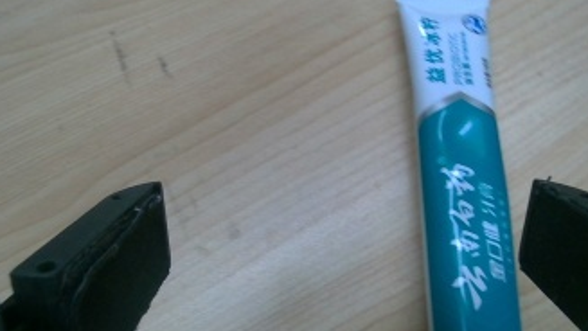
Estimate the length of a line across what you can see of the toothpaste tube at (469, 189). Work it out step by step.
Real span ≈ 3.1 cm
Opposite edges: (423, 194), (503, 186)
Span in pixels = sqrt((503 - 423)^2 + (194 - 186)^2) = 80 px
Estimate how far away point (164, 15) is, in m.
0.22
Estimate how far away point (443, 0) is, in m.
0.19
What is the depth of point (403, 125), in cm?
18.3
